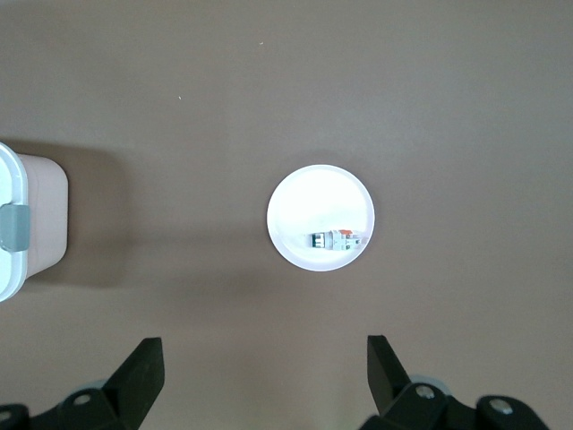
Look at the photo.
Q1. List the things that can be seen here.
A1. There is a white plate, a small patterned cylindrical object, a pale container with a latch, and two black gripper fingers.

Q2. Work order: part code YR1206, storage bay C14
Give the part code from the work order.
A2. YR1206

Q3. Given the point @ (310, 202) and the surface at (428, 395), return the one farther from the camera. Reply in plain English.
A3. The point @ (310, 202) lies farther out.

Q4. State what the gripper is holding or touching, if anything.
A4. The gripper isn't holding or touching anything visible.

Q5. If I'm looking through this camera, how far away is the surface at (318, 83)? [centimetres] Reply in plain English.
A5. Looks like 58.7 centimetres.

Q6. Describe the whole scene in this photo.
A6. A round white plate sits on a plain grey-brown surface with a small cylindrical object, patterned and dark at one end, lying on it. A pale container with a teal-grey latch is partly in view at the left edge. Two dark gripper fingers reach in from the bottom of the photo.

